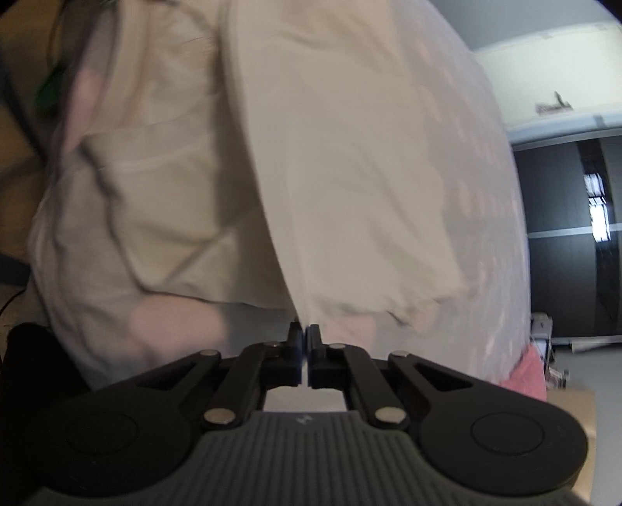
**Give the depth of point <412, 306> relative to the camera.
[A] 8.7 in [B] 12.5 in**
[B]

**Which is at a greater distance from the camera, point <259, 253> or point <427, 427>?
[A] point <259, 253> [B] point <427, 427>**
[A]

**Tell me how far into the scene point <245, 309> sits, measured from the camera.
[A] 6.5 in [B] 11.3 in**
[A]

**Taking 2.9 in as the threshold, is point <226, 112> beyond it from the camera?
[A] Yes [B] No**
[A]

